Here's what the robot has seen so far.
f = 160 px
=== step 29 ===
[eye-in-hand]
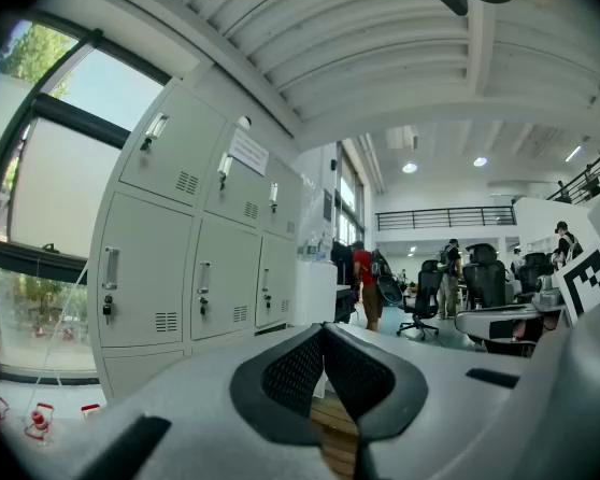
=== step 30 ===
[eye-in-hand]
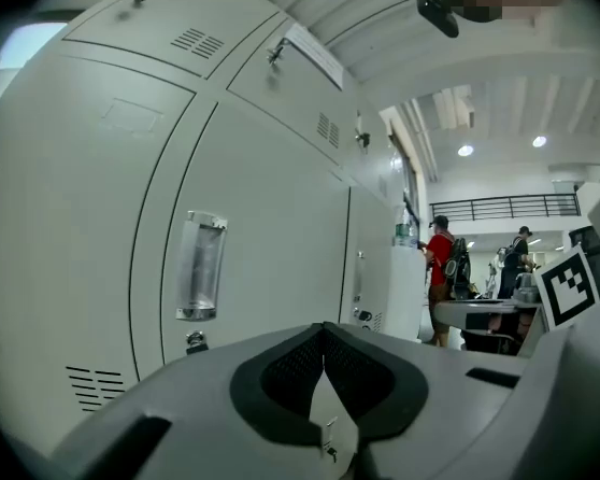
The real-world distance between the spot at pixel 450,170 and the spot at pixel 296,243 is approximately 7.08 m.
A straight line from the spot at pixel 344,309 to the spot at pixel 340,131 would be 0.40 m long.
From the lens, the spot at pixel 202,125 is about 0.15 m away.
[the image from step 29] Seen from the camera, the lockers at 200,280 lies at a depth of 0.51 m.
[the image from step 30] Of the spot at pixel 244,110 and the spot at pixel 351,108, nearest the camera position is the spot at pixel 244,110.
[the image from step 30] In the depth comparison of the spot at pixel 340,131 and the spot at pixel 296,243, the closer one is the spot at pixel 296,243.
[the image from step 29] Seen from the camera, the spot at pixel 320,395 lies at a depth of 0.76 m.
